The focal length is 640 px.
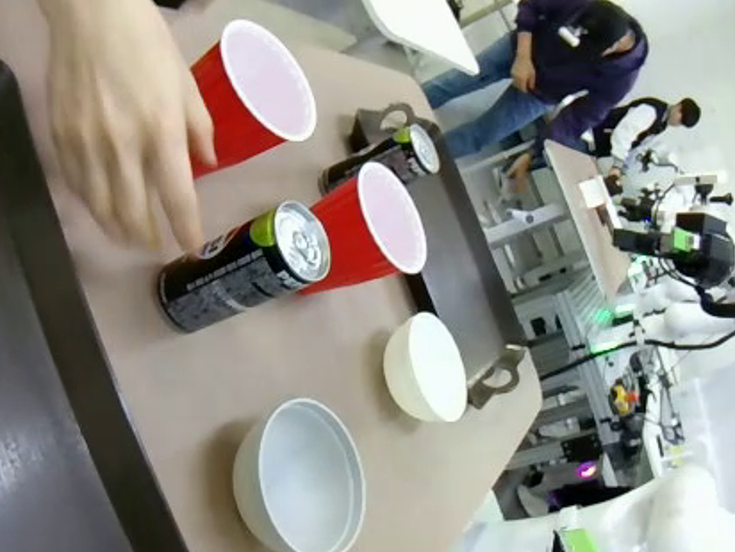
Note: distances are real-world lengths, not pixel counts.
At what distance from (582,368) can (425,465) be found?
240.0cm

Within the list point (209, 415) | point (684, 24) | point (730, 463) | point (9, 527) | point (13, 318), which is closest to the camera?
point (9, 527)

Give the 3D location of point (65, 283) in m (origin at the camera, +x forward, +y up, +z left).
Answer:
(0.329, -0.001, 0.166)

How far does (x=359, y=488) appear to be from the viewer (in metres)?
0.50

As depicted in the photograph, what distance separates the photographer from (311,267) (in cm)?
39.1

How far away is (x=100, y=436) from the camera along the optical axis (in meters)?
0.33

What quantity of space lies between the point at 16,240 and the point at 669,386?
3.56 metres

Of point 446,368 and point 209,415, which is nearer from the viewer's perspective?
point 209,415

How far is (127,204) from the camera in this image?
331 millimetres

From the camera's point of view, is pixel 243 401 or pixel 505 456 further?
pixel 505 456

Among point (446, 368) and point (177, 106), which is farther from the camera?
point (446, 368)

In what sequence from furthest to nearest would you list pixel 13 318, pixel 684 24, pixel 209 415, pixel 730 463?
pixel 684 24, pixel 730 463, pixel 209 415, pixel 13 318

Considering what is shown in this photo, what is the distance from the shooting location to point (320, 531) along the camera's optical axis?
1.547ft

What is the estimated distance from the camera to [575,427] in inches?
128.54

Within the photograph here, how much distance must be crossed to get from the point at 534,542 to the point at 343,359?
627 millimetres

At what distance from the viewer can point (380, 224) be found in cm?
49.2

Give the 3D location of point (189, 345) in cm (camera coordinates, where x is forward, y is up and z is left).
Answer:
(42.9, -4.6, 12.2)

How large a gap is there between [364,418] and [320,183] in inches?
9.64

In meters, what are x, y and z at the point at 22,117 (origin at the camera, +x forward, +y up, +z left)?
(0.324, 0.095, 0.195)

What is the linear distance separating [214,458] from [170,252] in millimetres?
146

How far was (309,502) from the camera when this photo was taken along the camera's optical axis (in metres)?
0.48

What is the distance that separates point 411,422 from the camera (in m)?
0.68

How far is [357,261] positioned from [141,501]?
0.811 ft
